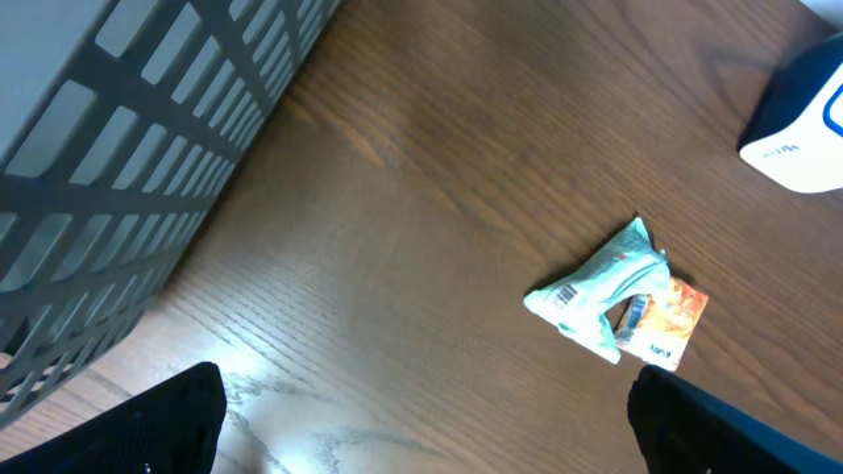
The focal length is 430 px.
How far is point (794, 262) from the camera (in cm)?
41.4
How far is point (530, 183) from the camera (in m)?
0.369
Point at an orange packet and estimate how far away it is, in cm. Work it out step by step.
Position in the image: (656, 324)
Endpoints: (641, 359), (680, 281)
Apparent size = √((680 − 641)² + (359 − 281)²) = 87 px
Real size ≈ 7.3 cm
Depth = focal length × real size / apparent size = 430 × 7.3 / 87 = 36.1 cm
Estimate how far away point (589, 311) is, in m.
0.338
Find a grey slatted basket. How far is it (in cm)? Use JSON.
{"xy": [133, 140], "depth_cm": 14.4}
